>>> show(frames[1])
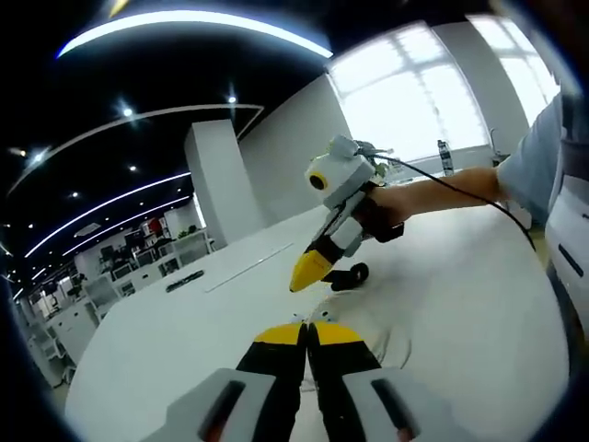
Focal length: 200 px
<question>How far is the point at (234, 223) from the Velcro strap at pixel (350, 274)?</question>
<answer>273.3 cm.</answer>
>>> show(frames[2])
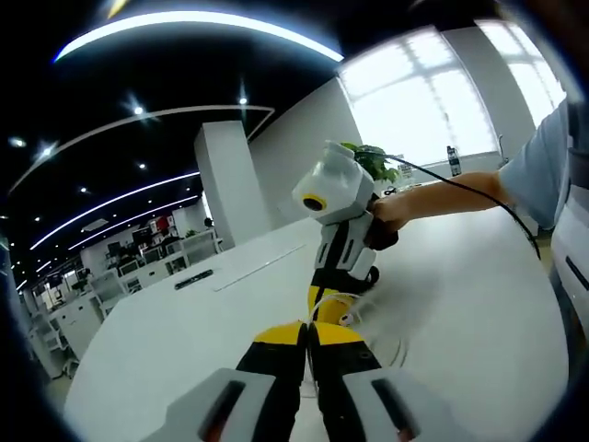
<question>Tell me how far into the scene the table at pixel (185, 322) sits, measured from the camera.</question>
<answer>28.0 cm.</answer>
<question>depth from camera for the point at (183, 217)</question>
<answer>432.6 cm.</answer>
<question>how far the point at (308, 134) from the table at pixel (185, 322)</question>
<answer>290.6 cm.</answer>
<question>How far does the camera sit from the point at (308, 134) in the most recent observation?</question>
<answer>266.9 cm.</answer>
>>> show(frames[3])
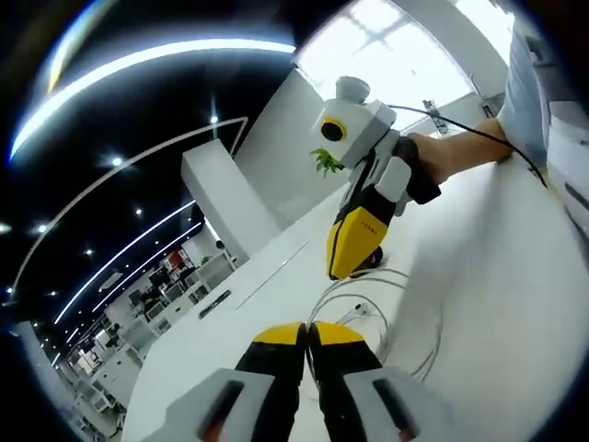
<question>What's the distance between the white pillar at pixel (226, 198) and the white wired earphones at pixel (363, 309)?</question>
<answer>288.2 cm.</answer>
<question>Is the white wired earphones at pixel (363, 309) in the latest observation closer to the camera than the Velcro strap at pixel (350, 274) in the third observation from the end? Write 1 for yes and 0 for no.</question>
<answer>1</answer>
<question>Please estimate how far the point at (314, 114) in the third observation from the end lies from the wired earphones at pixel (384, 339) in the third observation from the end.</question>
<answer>282.3 cm.</answer>
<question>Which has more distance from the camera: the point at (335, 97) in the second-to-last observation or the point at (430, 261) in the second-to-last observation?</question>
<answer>The point at (335, 97) in the second-to-last observation.</answer>
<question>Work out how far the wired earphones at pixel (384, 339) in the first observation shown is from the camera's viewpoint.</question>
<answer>13.3 cm.</answer>
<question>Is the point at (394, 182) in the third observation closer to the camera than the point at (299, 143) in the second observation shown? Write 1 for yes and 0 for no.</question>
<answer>1</answer>
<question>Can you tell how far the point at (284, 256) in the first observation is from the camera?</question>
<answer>48.9 cm.</answer>
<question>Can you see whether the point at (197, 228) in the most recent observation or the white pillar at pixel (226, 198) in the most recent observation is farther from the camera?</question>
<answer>The point at (197, 228) in the most recent observation.</answer>
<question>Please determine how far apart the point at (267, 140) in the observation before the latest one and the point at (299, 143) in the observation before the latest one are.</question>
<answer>82.7 cm.</answer>
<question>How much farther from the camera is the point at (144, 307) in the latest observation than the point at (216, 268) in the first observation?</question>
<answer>220.4 cm.</answer>
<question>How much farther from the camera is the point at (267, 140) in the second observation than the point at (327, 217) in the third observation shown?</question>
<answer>253.0 cm.</answer>
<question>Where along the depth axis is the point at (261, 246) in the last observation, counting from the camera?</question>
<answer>289.5 cm.</answer>
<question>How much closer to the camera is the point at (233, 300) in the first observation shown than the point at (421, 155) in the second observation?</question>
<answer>146.3 cm.</answer>
